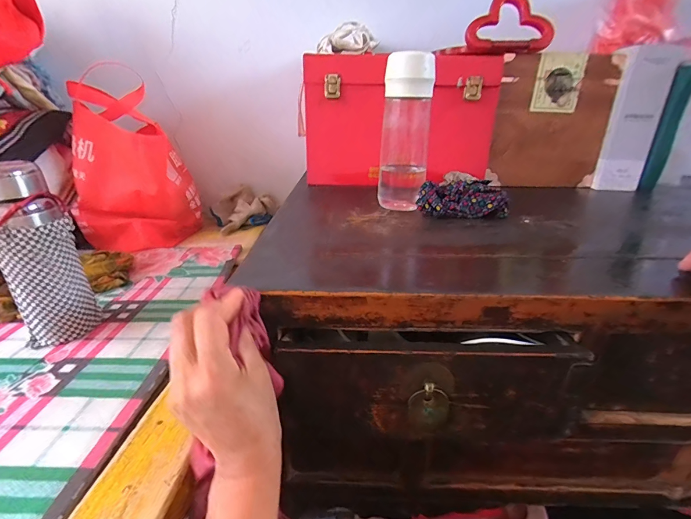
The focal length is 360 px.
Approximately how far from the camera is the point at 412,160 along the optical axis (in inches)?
21.85

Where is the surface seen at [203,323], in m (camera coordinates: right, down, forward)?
(-0.100, 0.046, 0.253)

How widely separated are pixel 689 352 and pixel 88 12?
3.958ft

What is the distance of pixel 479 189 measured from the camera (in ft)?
1.69

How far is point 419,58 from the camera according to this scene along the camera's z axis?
0.46 m

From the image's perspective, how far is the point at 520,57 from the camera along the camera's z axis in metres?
0.63

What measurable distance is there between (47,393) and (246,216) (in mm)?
553

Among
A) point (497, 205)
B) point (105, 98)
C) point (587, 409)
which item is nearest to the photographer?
point (587, 409)

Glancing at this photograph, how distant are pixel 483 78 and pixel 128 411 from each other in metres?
0.71

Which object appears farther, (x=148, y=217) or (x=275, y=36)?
(x=275, y=36)

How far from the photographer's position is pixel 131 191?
2.354 feet

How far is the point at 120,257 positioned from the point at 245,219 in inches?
11.61

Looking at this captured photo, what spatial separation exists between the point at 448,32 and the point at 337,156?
30.3cm

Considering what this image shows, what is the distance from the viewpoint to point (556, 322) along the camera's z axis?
0.32 meters

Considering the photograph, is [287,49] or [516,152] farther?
[287,49]

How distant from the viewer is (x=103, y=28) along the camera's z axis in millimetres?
830

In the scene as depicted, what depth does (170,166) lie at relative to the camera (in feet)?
2.61

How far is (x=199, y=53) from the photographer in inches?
35.56

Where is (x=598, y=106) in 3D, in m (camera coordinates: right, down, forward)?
(0.465, -0.281, 0.658)

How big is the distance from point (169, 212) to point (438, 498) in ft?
2.31

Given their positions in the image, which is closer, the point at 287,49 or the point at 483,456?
the point at 483,456

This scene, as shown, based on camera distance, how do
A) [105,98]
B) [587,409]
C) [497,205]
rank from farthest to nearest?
1. [105,98]
2. [497,205]
3. [587,409]

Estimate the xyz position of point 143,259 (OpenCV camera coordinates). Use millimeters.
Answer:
(-395, 1, 700)
